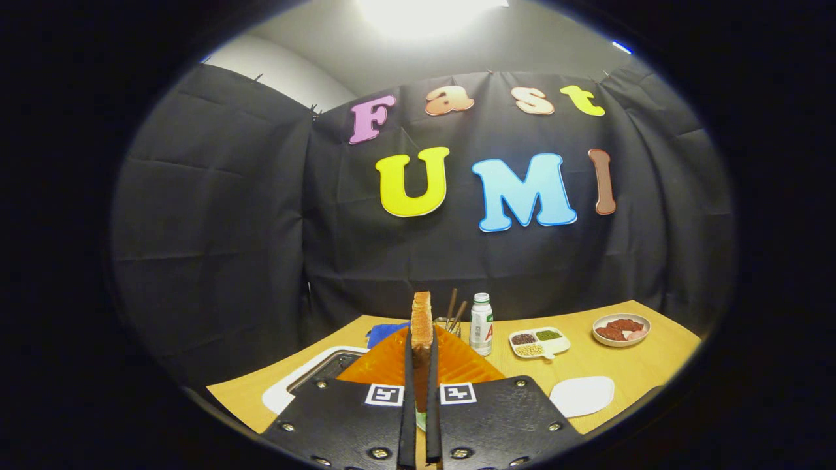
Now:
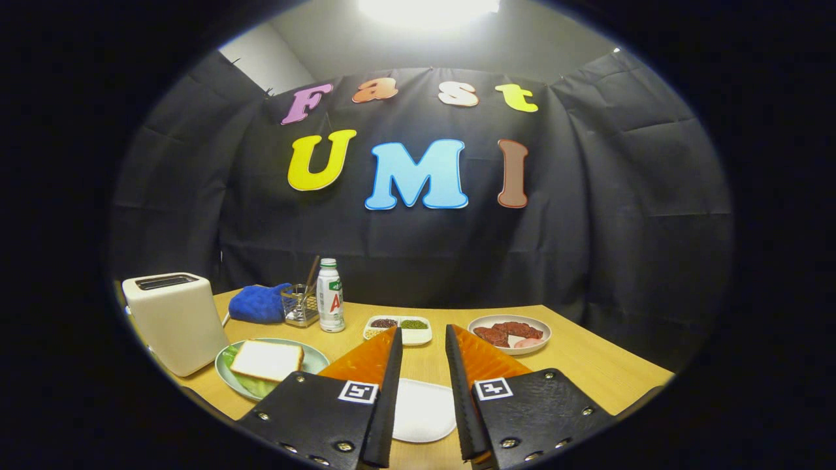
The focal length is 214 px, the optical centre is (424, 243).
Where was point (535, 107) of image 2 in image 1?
[602, 110]
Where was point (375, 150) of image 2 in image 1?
[475, 168]
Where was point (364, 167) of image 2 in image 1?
[466, 187]
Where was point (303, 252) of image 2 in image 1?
[418, 281]
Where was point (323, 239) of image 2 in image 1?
[438, 265]
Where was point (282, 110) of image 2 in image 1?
[344, 128]
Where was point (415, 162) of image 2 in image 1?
[521, 179]
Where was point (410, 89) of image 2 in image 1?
[484, 97]
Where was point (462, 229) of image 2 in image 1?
[572, 242]
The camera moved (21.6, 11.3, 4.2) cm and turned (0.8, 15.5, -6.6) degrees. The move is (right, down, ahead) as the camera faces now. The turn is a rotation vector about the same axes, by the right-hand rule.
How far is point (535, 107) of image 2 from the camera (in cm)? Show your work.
Match in image 1: (602, 110)
Lens distortion: too large to triangulate
Estimated depth ~ 74.5 cm
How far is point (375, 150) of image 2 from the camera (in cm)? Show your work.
Match in image 1: (475, 168)
Lens distortion: too large to triangulate
Estimated depth ~ 75.5 cm
